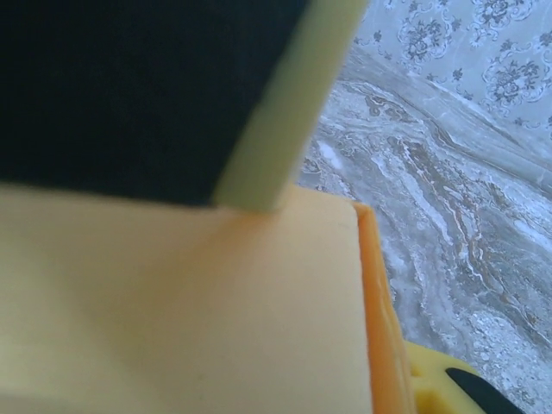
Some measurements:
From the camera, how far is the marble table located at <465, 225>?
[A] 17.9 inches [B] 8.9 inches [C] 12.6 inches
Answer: B
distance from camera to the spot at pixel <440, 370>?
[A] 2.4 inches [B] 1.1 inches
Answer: A
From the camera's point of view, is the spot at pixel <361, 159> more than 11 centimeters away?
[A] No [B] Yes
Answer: B
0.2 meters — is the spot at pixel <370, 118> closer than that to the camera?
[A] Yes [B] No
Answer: B
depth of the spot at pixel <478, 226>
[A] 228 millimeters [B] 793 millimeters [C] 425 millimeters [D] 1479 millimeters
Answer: A
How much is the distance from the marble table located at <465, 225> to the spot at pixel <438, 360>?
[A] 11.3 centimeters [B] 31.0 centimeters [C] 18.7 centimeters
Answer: C
